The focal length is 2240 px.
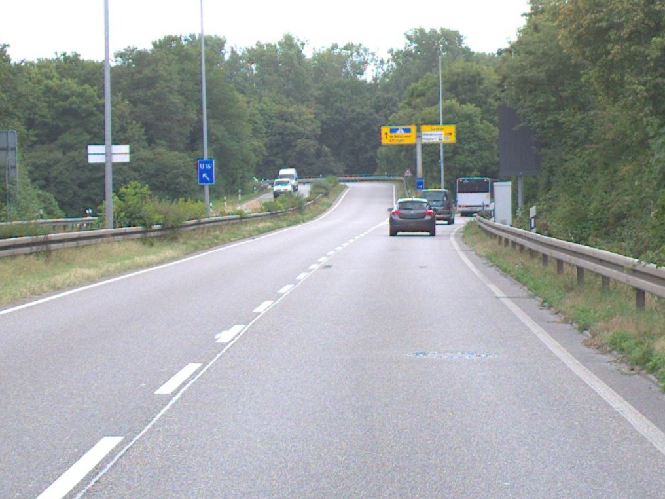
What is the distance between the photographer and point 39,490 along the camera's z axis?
1183 centimetres

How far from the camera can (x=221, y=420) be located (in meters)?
15.4

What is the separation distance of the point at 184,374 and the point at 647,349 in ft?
13.9

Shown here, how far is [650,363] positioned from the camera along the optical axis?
19537 mm

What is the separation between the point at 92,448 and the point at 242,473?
141 centimetres

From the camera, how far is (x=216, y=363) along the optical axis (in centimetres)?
2007

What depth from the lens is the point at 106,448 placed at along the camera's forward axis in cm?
1371

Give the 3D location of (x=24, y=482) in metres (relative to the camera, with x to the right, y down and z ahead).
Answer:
(-1.65, 1.24, 12.04)

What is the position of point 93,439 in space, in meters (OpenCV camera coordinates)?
(-1.51, 1.20, 14.28)

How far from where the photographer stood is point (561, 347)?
2272 cm

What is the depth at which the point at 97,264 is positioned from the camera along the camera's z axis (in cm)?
4210

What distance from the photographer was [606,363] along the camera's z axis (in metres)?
20.7

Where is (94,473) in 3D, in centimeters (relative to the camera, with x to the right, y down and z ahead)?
(-132, 123, 1252)

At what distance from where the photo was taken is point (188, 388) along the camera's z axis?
1768cm
